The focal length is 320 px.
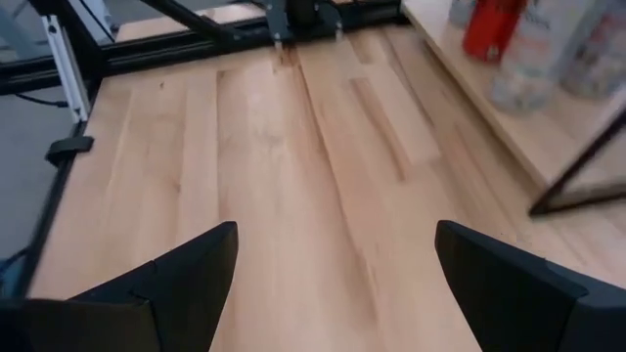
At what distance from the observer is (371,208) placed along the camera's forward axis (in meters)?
0.35

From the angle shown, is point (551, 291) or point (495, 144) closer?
point (551, 291)

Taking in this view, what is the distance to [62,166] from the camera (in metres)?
0.42

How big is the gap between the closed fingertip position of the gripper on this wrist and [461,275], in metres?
0.04

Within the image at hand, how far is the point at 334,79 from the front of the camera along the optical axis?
48.7cm

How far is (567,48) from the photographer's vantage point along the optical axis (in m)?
0.28

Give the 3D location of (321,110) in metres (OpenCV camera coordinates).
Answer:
(0.016, -0.095, 0.448)

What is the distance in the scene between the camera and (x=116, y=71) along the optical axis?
540mm

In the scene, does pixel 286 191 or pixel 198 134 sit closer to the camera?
pixel 286 191

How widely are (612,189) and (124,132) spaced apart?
585mm

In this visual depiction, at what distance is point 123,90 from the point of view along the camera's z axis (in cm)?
51.5

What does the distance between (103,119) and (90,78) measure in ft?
0.37

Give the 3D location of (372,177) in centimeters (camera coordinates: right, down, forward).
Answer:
(7.3, 0.0, 37.2)

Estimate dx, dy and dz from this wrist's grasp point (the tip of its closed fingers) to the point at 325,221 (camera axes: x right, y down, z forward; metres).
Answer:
(0.006, 0.029, 0.233)

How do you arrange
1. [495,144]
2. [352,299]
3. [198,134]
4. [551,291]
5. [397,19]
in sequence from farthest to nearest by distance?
[397,19], [198,134], [495,144], [352,299], [551,291]

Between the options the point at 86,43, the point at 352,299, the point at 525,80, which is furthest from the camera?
the point at 86,43

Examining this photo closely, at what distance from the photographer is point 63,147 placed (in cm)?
43.3

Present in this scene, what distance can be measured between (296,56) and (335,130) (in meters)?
0.19

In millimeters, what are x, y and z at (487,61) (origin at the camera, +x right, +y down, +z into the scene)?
(227, -149, 401)

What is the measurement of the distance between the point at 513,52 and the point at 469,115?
112 mm

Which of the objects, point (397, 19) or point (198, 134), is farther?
point (397, 19)

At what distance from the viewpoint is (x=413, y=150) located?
1.287 ft

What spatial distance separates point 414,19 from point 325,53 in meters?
0.15

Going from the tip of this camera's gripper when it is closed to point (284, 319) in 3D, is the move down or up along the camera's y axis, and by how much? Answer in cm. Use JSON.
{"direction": "down", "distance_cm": 11.0}

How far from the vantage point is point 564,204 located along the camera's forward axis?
0.32 metres

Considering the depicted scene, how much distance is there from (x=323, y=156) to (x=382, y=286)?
0.17 m

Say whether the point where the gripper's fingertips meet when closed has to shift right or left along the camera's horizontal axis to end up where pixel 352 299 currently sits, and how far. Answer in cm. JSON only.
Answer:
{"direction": "right", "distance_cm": 2.9}
